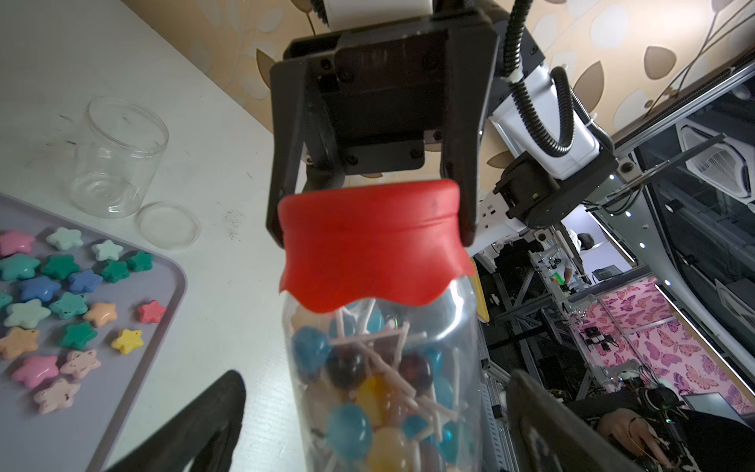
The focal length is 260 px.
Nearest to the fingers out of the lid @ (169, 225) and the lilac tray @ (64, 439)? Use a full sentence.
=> Measured against the lid @ (169, 225) and the lilac tray, the gripper tips sit closer to the lilac tray.
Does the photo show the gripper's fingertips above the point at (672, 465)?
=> Yes.
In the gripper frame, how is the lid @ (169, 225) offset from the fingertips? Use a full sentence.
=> It's 281 mm to the left, 62 mm down and 262 mm forward.
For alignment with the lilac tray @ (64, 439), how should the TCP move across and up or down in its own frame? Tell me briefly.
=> It's 253 mm to the left and 147 mm down.
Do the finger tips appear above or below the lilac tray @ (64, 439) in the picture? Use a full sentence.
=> In the picture, the finger tips are above the lilac tray @ (64, 439).
